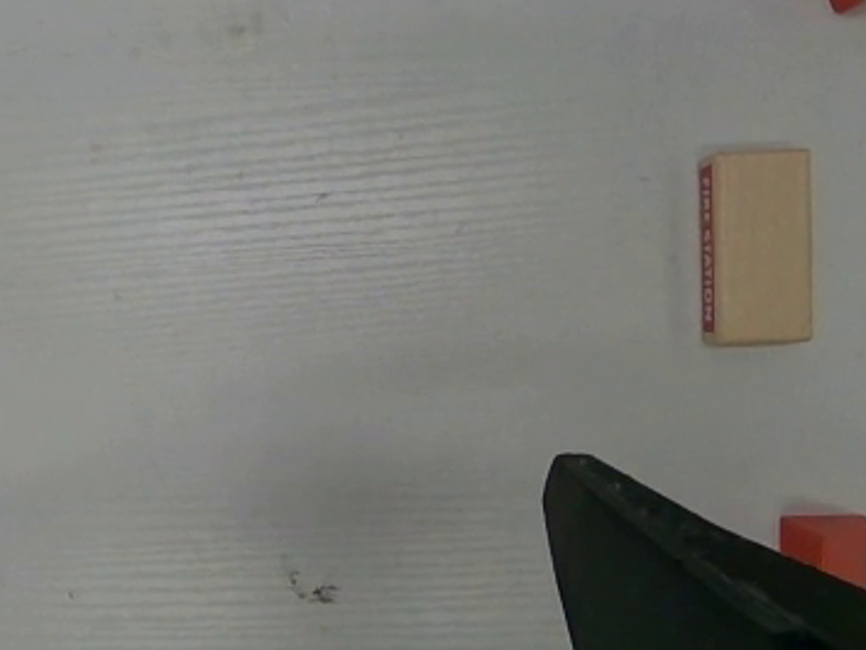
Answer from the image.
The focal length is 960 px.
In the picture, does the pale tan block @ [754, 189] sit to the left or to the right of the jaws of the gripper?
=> right
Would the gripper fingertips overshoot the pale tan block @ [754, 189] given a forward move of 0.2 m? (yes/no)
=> yes
